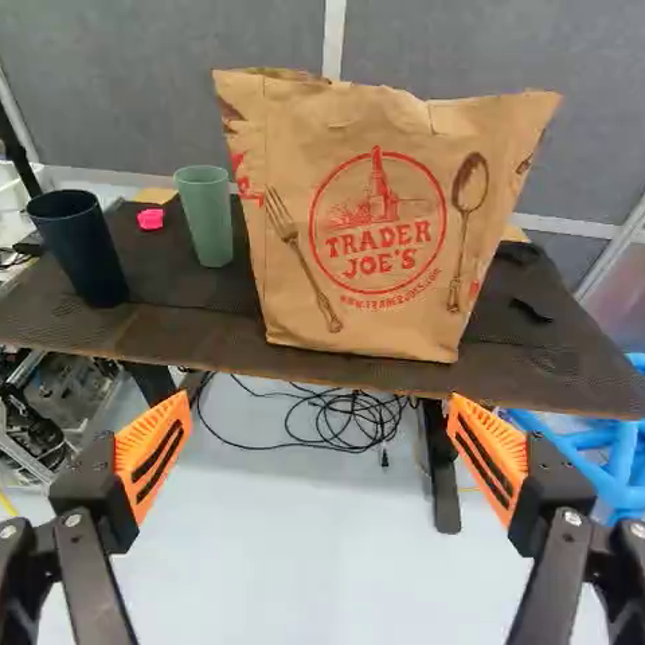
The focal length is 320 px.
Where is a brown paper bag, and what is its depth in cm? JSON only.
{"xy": [378, 191], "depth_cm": 40.9}
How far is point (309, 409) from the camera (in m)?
1.176
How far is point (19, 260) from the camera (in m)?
0.840
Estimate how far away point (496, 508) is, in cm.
13.3
